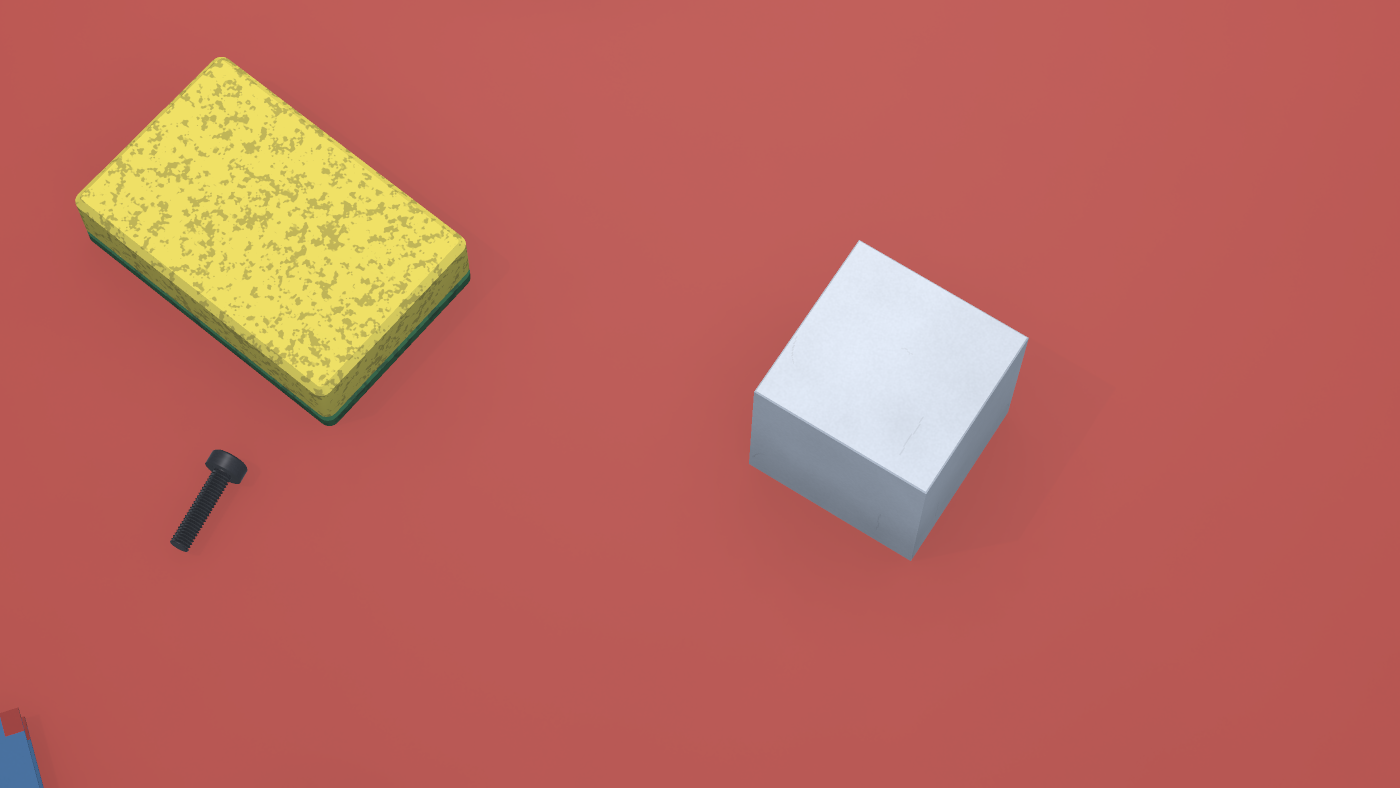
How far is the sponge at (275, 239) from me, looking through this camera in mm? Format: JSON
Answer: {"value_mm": 848}
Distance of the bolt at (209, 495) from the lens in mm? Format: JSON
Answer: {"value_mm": 836}
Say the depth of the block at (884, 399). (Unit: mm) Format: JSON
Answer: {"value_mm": 799}
